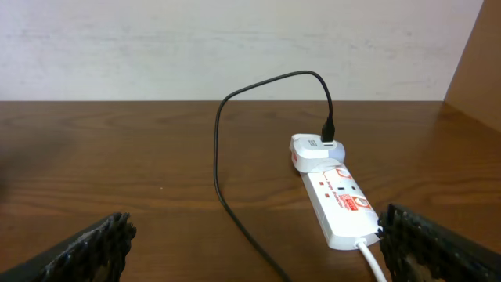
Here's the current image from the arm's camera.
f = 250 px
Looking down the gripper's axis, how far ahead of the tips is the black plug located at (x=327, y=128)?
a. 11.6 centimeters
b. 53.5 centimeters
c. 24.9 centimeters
c.
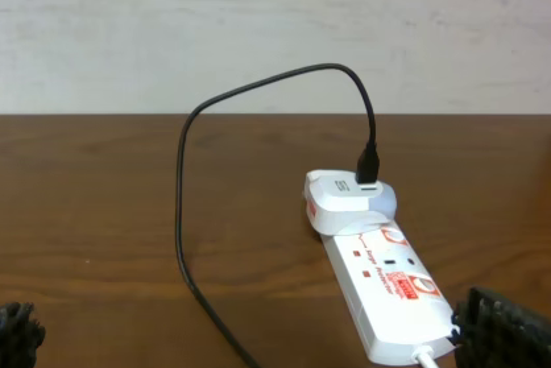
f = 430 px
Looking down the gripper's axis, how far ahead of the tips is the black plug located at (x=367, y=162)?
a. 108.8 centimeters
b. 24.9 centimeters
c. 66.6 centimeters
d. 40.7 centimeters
b.
